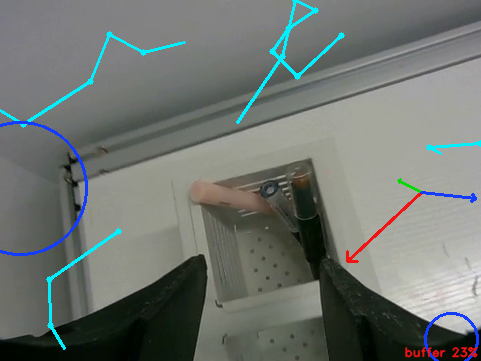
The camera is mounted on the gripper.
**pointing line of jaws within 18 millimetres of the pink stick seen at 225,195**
No.

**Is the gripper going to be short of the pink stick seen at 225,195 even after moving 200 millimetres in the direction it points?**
No.

